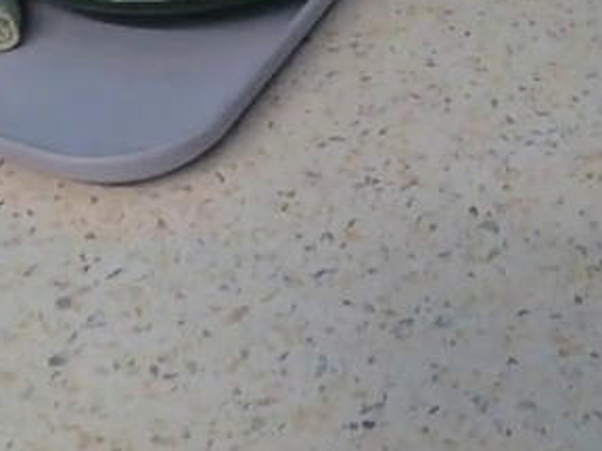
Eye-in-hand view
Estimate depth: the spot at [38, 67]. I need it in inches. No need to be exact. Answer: approximately 11 in
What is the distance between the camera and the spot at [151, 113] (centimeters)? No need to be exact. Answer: approximately 25 cm
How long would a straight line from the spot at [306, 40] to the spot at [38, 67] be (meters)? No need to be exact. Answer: approximately 0.08 m
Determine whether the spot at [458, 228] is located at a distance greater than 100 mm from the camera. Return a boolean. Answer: true
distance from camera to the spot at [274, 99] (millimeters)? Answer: approximately 258 mm
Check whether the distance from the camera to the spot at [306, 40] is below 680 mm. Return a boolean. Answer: true
